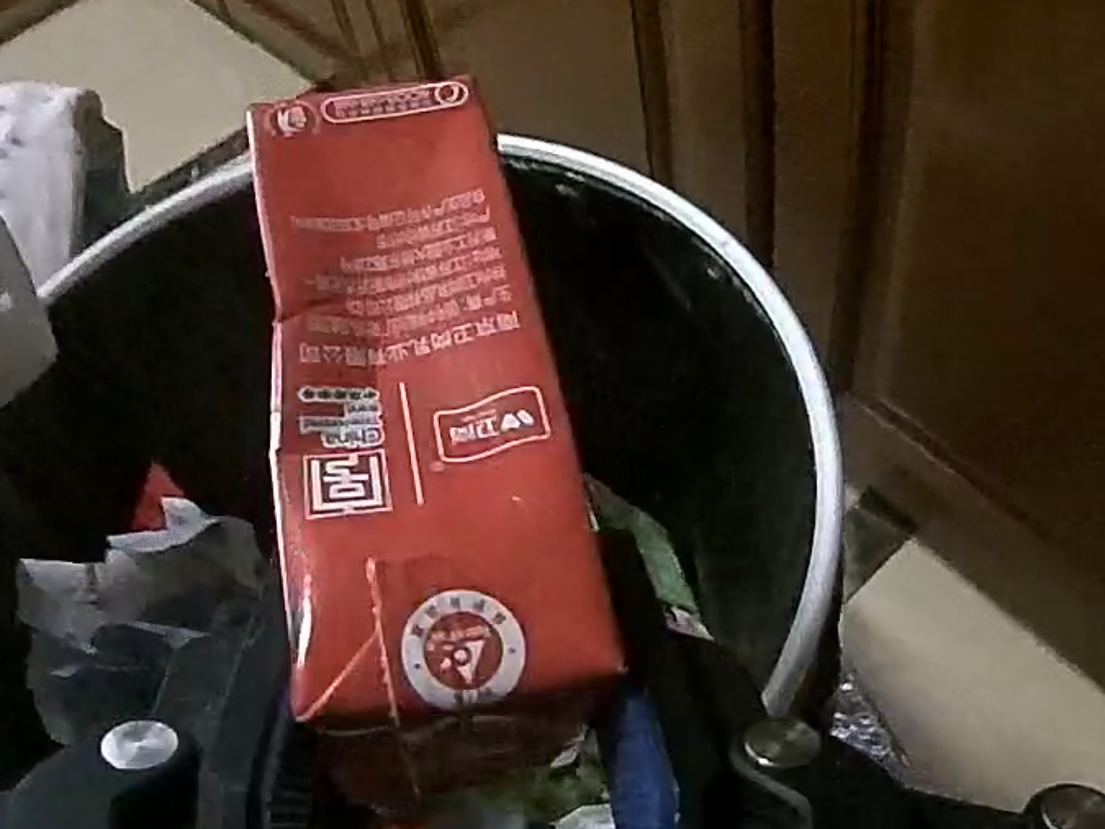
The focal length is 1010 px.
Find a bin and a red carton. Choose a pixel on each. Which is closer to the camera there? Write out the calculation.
Bin: at (814, 482), depth ~ 17.2 cm
Red carton: at (429, 384), depth ~ 10.9 cm
Depths: 10.9 < 17.2
Closer to the camera: red carton
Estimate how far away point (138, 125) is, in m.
1.283
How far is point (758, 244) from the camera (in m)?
0.608
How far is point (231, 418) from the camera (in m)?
0.282
